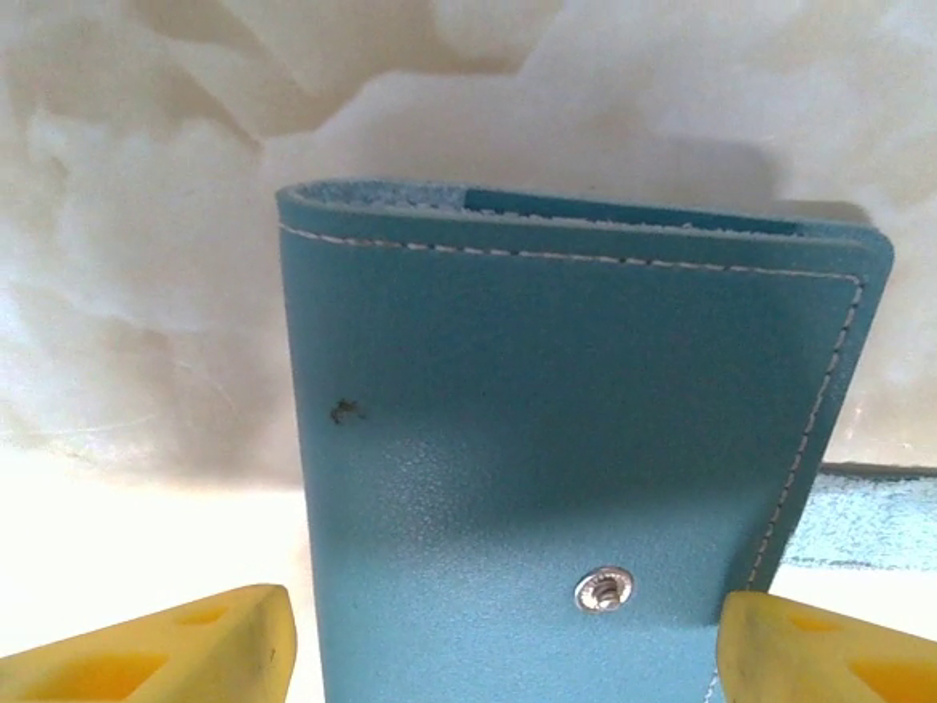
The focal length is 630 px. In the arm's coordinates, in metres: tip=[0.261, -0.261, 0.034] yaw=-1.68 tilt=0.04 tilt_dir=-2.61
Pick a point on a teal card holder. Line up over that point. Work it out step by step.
Teal card holder: at (545, 481)
Where the gripper would land: (507, 619)
Error right in the picture ≈ 0.004 m
Error up in the picture ≈ 0.026 m
Picture right, in the arm's axes = (cos(yaw), sin(yaw)) = (cos(-1.68), sin(-1.68)) = (-0.109, -0.994)
Picture up, in the arm's axes = (-sin(yaw), cos(yaw)) = (0.994, -0.109)
Move = error right · picture right + error up · picture up = 0.004 · (-0.109, -0.994) + 0.026 · (0.994, -0.109) = (0.025, -0.007) m
Target = tip + move = (0.261, -0.261) + (0.025, -0.007) = (0.286, -0.268) m
Distance to move = √(0.025² + (-0.007)²) = 0.026 m
Already lined up (within 0.02 m)? 0.026 ≥ 0.02, so no
